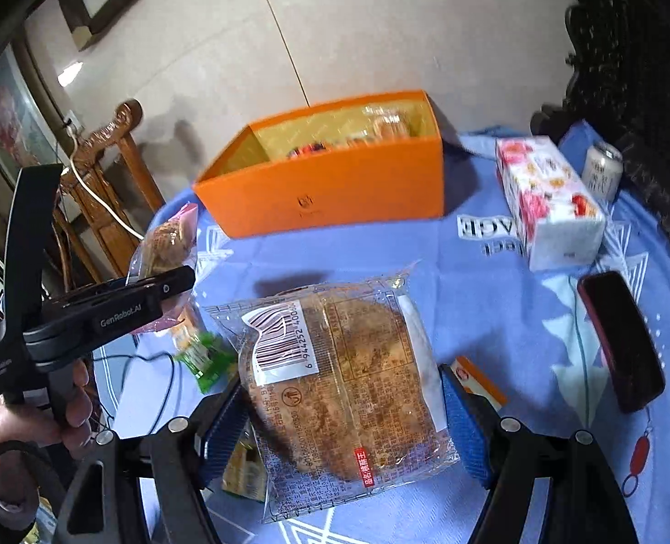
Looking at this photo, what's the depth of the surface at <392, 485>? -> 86 mm
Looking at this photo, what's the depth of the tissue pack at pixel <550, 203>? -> 209 mm
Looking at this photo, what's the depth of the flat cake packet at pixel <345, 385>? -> 96 mm
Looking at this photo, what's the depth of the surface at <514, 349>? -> 213 mm
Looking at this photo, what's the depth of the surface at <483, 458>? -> 56 mm
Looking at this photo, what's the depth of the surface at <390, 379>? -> 98 mm
